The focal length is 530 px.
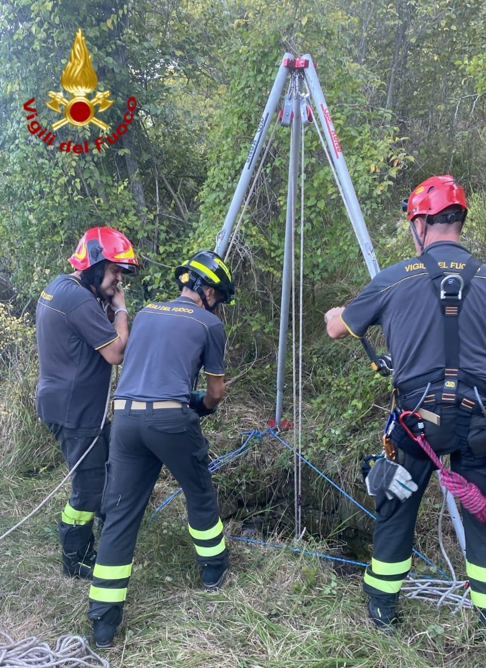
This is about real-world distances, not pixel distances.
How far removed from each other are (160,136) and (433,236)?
493cm

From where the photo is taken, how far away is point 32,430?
5.39 m

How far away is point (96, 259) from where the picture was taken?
136 inches

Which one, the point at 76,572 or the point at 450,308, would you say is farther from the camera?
the point at 76,572

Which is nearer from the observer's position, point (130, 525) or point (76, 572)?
point (130, 525)

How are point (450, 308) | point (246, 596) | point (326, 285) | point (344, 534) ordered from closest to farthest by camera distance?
point (450, 308) < point (246, 596) < point (344, 534) < point (326, 285)

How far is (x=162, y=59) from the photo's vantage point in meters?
6.67

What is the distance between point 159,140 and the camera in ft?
22.6

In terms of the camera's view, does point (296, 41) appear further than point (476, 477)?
Yes

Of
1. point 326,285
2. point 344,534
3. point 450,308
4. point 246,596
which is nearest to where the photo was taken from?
point 450,308

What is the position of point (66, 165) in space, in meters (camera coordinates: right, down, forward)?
(-1.96, -1.86, 5.90)

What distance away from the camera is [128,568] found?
297 cm

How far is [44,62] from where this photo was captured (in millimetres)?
5777

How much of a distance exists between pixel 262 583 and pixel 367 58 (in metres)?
8.20

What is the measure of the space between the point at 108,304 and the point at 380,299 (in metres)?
1.93

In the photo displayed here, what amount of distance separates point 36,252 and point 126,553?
4362 millimetres

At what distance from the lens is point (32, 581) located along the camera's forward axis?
3.55 metres

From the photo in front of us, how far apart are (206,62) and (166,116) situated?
1.13 meters

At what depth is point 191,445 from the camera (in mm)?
2988

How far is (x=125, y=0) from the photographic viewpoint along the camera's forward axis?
6105 mm

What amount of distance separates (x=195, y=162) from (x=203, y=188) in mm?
1051

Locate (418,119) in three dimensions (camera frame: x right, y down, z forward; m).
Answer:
(2.96, -3.61, 8.96)

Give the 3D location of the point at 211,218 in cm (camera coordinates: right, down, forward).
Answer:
(-32, -121, 557)
